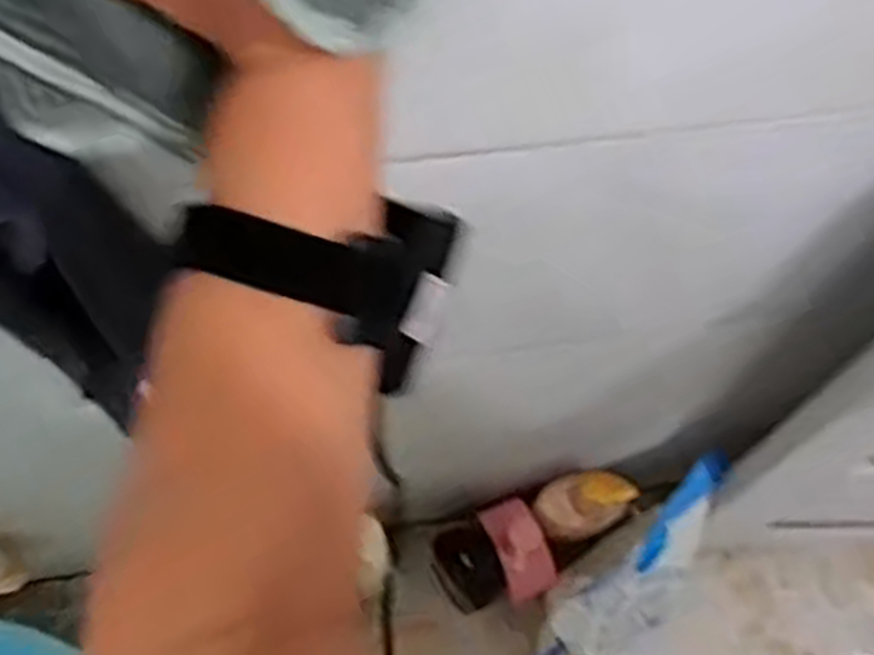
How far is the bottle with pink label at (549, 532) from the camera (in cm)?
116.9
